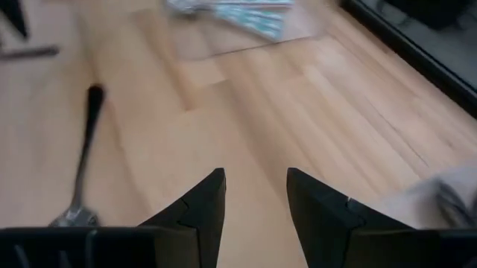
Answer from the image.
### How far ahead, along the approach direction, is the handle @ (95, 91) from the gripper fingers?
The handle @ (95, 91) is 17.5 centimeters ahead.

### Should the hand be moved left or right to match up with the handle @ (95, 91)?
Should be left.

